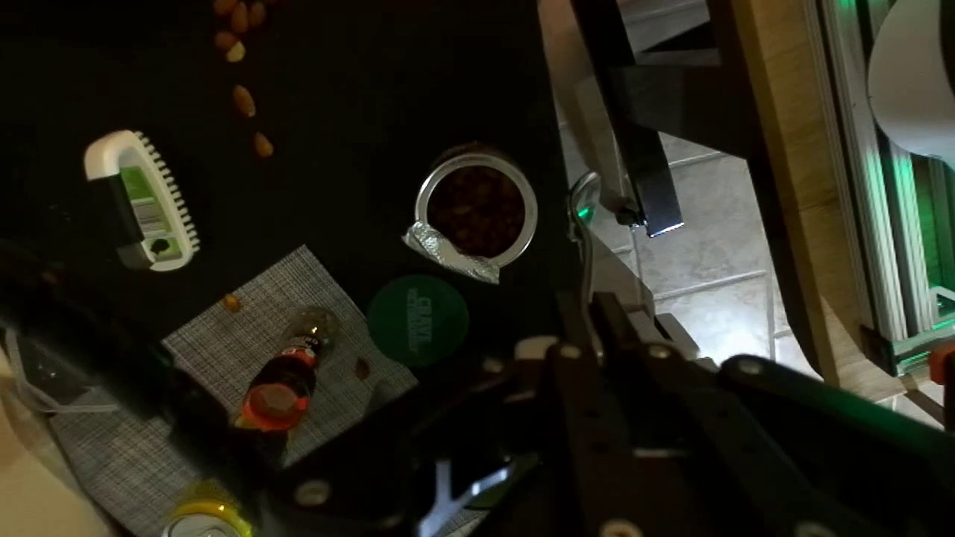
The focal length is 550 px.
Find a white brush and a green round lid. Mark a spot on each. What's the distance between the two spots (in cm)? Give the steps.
White brush: at (175, 216), depth: about 41.7 cm
Green round lid: at (418, 321), depth: about 47.0 cm
Gap across the image: about 19.7 cm
Depth gap = 47.0 - 41.7 = 5.3 cm
Distance = sqrt(gap across the image^2 + depth gap^2) = sqrt(19.7^2 + 5.3^2) = 20.4 cm
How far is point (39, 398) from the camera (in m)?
0.472
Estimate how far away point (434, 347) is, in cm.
47.8
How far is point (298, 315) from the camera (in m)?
0.466
